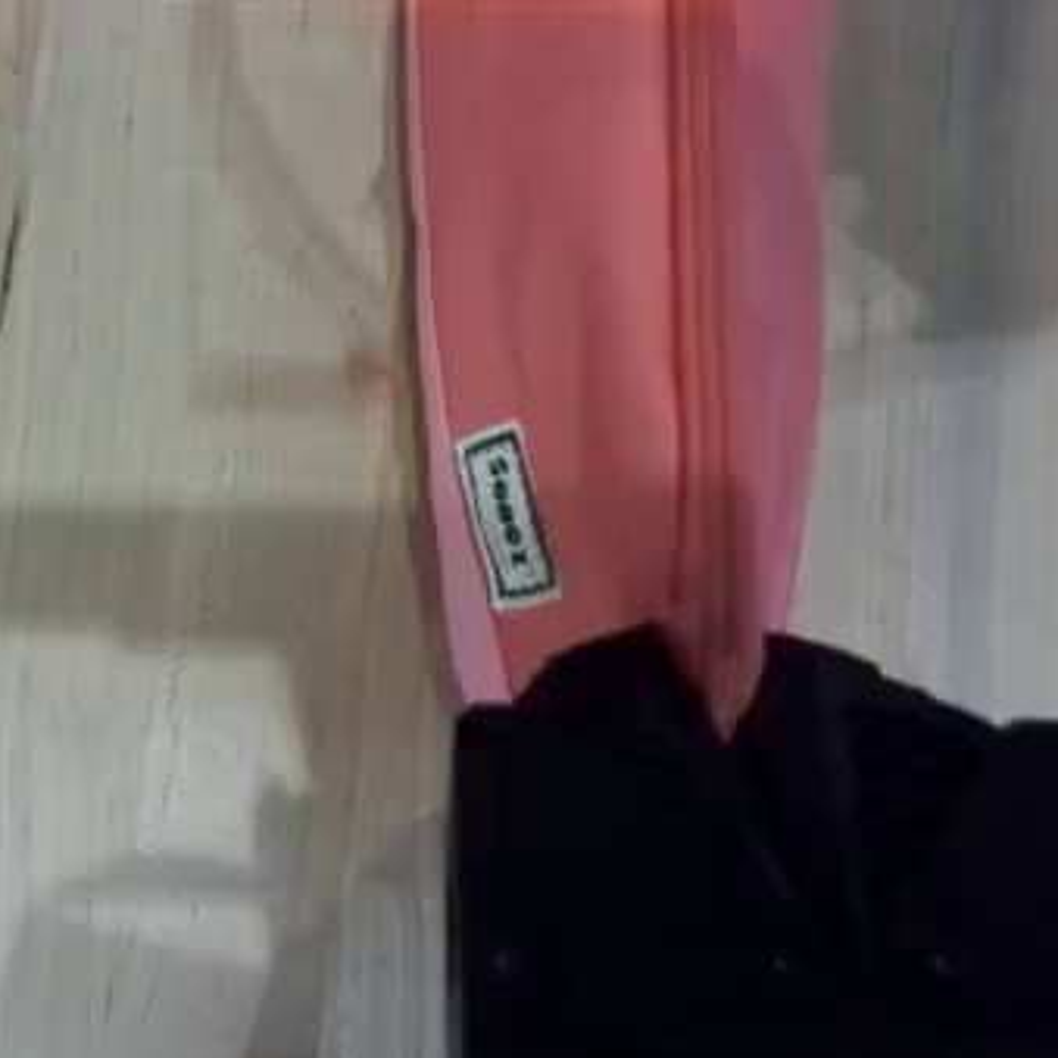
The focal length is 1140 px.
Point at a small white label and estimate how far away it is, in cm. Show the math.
Position in the image: (522, 582)
Endpoints: (485, 432), (529, 607)
Apparent size = √((529 − 485)² + (607 − 432)²) = 180 px
Physical size ≈ 3.6 cm
Depth = focal length × physical size / apparent size = 1140 × 3.6 / 180 = 22.8 cm
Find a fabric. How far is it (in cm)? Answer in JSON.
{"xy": [613, 113], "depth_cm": 19.5}
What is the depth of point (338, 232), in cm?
27.5
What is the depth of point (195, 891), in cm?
25.8
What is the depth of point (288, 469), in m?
0.269
